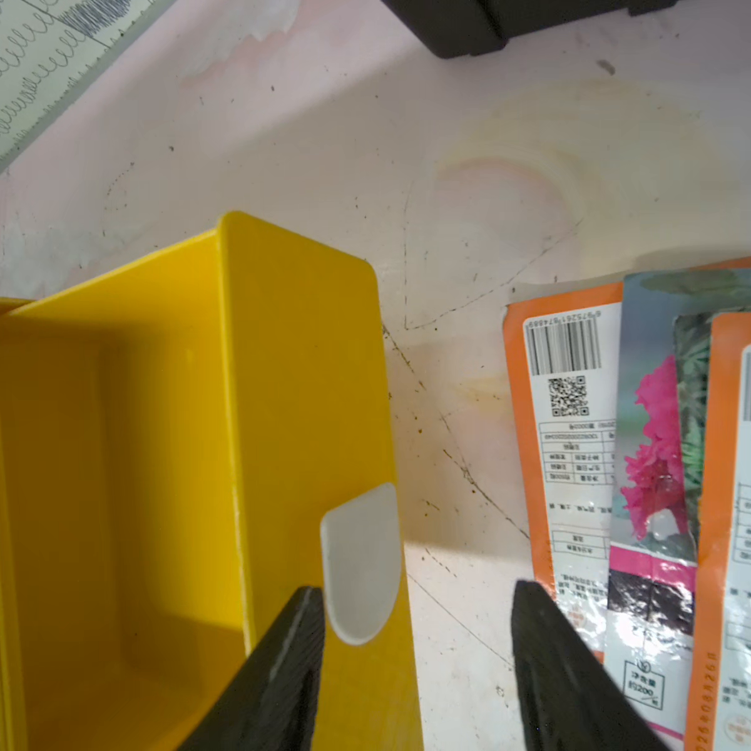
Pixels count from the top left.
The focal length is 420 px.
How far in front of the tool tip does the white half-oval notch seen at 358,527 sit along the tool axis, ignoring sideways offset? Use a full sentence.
For the fingertips to be even with the white half-oval notch seen at 358,527, the arm must advance 2.7 centimetres.
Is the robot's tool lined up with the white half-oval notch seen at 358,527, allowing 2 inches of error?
Yes
